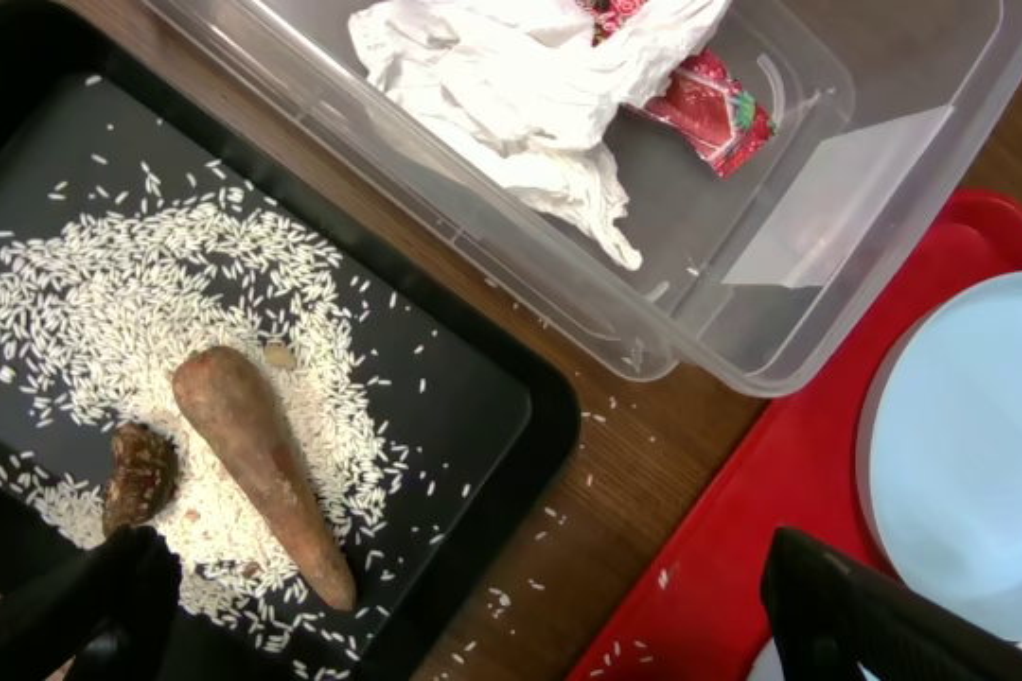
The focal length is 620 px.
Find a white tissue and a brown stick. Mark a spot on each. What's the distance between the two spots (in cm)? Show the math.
White tissue: at (493, 69), depth ≈ 25.3 cm
Brown stick: at (224, 390), depth ≈ 23.2 cm
Offset in the image plane ≈ 16.6 cm
Depth offset = 25.3 - 23.2 = 2.1 cm
Total distance = √(offset in the image plane² + depth offset²) = √(16.6² + 2.1²) = 16.7 cm
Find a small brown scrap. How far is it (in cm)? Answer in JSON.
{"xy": [139, 485], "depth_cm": 23.9}
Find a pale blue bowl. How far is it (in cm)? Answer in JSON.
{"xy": [968, 475], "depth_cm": 31.8}
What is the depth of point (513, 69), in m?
0.252
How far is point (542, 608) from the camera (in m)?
0.291
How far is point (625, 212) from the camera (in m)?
0.274
